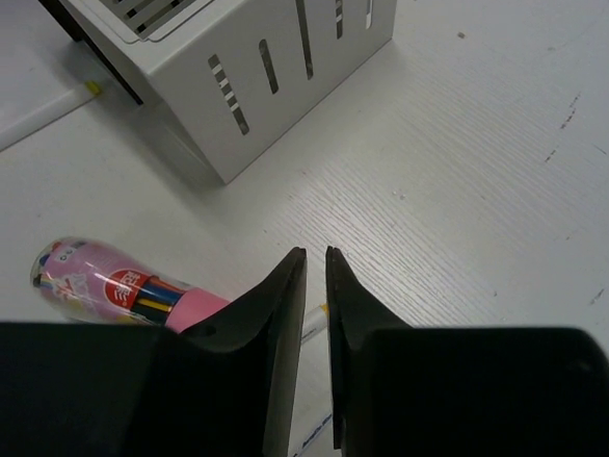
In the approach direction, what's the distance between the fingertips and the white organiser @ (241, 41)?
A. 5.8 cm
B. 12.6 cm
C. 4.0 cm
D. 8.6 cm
B.

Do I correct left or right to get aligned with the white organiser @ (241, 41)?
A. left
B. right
A.

